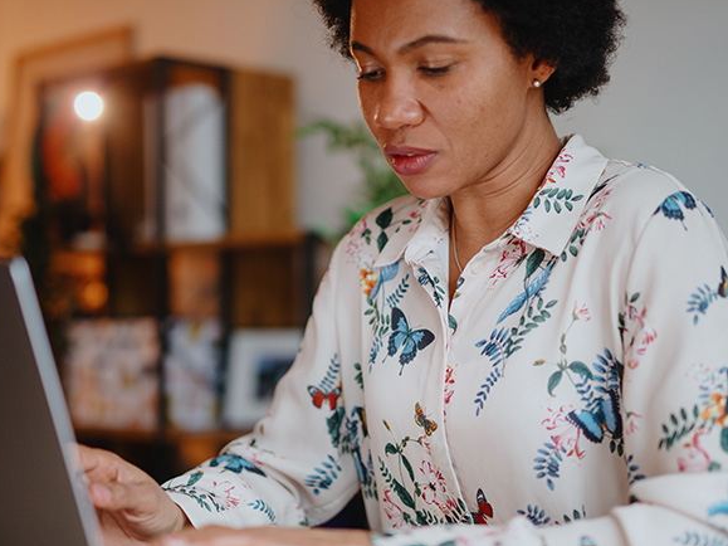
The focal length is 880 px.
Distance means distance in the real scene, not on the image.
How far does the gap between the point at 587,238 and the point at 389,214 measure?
1.38 feet

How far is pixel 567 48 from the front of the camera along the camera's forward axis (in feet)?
3.49

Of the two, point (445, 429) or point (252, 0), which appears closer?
point (445, 429)

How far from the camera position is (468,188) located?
1150 millimetres

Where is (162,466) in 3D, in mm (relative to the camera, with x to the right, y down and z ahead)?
(-633, 608, 2801)

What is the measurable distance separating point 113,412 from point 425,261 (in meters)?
2.07

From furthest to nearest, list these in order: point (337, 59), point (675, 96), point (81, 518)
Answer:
point (337, 59), point (675, 96), point (81, 518)

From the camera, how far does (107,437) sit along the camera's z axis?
324cm

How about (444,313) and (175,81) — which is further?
(175,81)

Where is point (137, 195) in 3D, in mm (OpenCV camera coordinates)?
(-750, -256, 2956)

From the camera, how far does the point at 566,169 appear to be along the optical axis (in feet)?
3.51

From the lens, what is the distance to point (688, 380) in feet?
2.57

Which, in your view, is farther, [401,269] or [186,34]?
[186,34]

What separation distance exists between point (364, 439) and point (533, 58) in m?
0.56

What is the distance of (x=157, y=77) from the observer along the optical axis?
266 centimetres

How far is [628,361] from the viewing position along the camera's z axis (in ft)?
2.83

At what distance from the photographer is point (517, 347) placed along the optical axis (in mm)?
984

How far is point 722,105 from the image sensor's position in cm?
186

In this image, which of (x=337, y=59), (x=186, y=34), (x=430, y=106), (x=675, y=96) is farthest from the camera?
(x=186, y=34)

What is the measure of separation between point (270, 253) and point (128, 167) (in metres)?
0.61

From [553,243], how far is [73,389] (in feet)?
8.28

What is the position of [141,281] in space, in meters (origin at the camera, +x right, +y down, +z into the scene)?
(-0.83, 0.03, 3.31)

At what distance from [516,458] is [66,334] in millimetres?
2604
